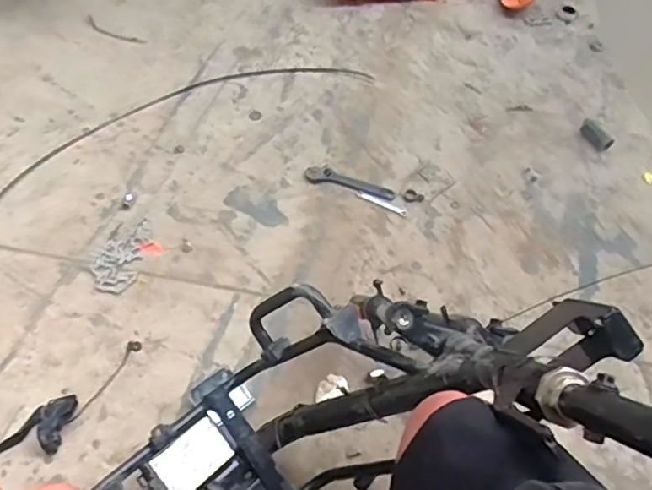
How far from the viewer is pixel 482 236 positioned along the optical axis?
1.209 m

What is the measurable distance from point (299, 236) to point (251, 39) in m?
0.607

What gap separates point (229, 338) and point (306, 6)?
3.085ft

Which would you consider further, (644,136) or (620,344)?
(644,136)

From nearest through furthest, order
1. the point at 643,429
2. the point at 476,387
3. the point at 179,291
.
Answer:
the point at 643,429 < the point at 476,387 < the point at 179,291

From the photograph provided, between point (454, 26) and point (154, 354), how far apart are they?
1.114 metres

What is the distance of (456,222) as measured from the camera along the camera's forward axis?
4.033 feet

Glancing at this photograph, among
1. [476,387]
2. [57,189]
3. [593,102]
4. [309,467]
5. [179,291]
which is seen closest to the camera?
[476,387]

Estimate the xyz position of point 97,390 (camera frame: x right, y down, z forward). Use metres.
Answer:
(-0.391, 0.249, 1.022)

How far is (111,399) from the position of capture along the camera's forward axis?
1015 mm

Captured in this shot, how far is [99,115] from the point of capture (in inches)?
53.95

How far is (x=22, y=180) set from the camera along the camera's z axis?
4.178 feet

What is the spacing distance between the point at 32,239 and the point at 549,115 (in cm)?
114.5

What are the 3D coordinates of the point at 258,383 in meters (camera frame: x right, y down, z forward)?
(-0.117, 0.240, 1.036)

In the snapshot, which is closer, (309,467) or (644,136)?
(309,467)

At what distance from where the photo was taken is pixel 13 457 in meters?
0.946

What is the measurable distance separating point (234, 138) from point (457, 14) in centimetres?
70.6

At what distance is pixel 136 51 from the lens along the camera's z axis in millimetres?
1484

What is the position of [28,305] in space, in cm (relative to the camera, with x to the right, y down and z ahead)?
(-54.4, 11.0, 109.4)

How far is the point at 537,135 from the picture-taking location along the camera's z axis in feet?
4.424

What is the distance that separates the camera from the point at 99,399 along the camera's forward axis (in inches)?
39.96

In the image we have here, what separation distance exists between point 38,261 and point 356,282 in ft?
2.003

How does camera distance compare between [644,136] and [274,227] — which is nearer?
[274,227]
